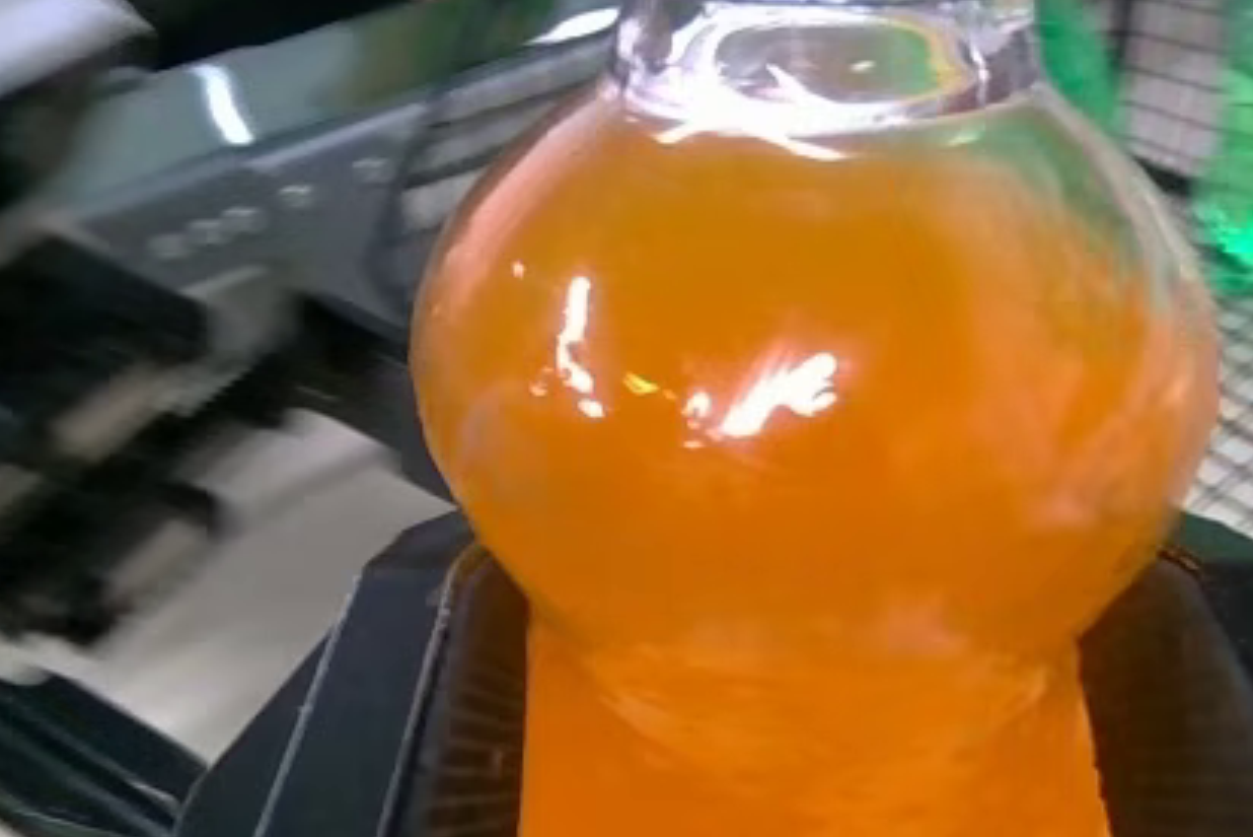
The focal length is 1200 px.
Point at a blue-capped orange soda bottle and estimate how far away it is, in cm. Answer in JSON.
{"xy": [801, 591], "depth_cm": 7.1}
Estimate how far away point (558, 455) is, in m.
0.073
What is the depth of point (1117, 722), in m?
0.089
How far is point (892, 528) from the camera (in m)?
0.070
